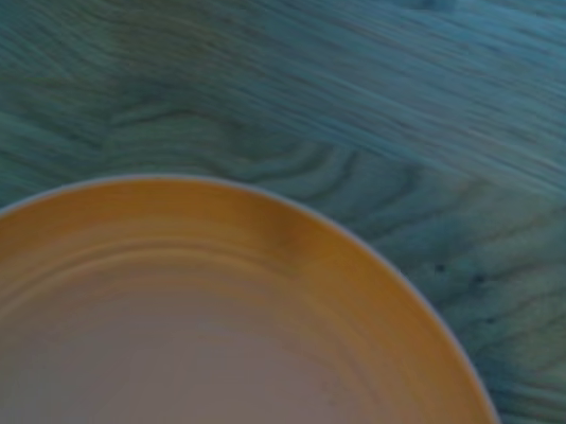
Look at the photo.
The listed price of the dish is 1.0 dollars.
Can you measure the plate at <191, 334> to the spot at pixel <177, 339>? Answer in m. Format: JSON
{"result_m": 0.005}
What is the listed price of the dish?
1.0 dollars
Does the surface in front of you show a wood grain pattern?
Yes, it has a visible wood grain.
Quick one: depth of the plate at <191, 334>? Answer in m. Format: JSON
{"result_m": 0.197}
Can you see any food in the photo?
No, none.
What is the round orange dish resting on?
A wooden surface.
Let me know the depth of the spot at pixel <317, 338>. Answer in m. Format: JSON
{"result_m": 0.192}
